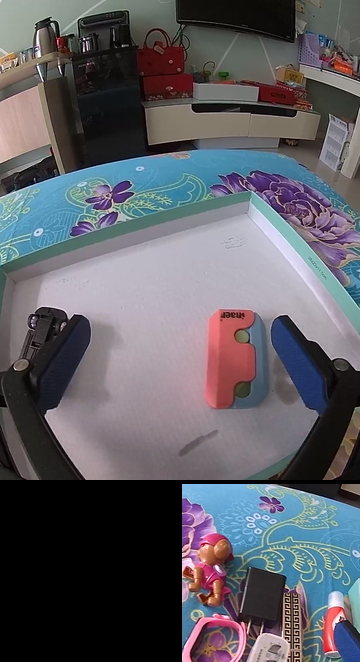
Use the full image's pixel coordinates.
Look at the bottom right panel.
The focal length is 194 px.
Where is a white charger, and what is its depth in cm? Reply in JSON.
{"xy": [264, 661], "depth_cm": 13.0}
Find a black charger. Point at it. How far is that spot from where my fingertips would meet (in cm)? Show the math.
Where the fingertips would meet: at (251, 613), depth ≈ 13.1 cm
Black charger: at (264, 600), depth ≈ 18.1 cm
Forward = object depth - fingertip depth = 18.1 - 13.1 = 5.0 cm
Right of the fingertips ≈ 1.2 cm
Down from the fingertips ≈ 0.0 cm
Straight-line distance = √(forward² + right² + down²) = √(5.0² + 1.2² + 0.0²) = 5.1 cm
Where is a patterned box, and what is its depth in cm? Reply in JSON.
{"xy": [294, 625], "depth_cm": 18.0}
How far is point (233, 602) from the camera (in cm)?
20.2
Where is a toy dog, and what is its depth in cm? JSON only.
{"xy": [210, 568], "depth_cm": 19.8}
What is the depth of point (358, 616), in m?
0.183
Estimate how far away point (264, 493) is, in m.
0.333
